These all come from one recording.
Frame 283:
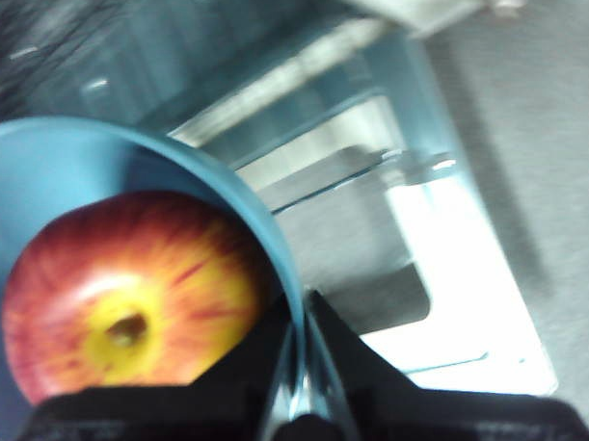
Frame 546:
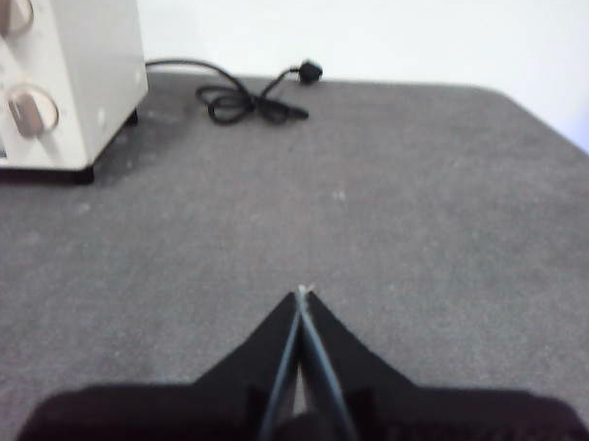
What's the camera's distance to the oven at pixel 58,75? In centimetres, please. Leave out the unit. 32.6
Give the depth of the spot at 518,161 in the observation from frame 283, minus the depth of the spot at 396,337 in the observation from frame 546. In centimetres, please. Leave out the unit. -6.7
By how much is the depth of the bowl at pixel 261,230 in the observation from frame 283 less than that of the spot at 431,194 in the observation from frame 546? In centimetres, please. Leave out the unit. 33.1
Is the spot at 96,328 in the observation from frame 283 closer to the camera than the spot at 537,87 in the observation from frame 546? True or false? True
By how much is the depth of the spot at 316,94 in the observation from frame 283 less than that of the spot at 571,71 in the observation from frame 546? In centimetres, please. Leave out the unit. 48.7
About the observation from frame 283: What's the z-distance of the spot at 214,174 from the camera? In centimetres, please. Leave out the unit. 10.0
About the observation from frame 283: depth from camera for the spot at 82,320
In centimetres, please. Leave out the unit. 11.4
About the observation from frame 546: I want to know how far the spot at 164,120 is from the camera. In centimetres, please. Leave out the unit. 54.5
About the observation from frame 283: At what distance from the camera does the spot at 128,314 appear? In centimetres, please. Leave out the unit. 11.4
